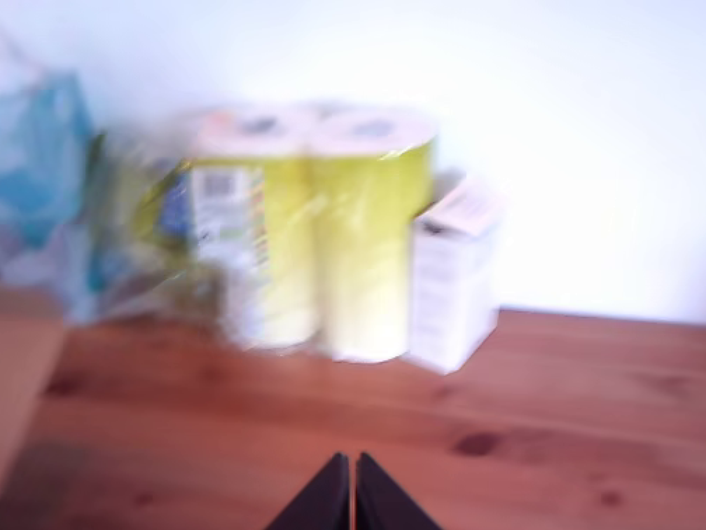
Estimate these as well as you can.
Let me know the depth of the box at <454, 307>. I need it in cm. Round it.

59 centimetres

Roughly how long would you say the box at <454, 307> is? I need it in cm. Round it.

18 centimetres

